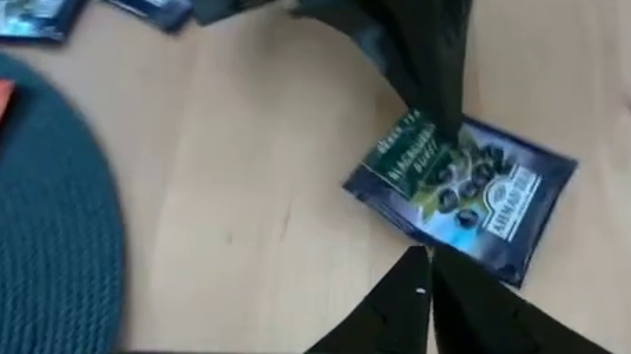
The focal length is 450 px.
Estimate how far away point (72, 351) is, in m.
0.176
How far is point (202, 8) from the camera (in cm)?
19.5
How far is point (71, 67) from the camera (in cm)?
23.7
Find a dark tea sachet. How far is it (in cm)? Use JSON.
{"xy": [465, 194], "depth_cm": 18.4}
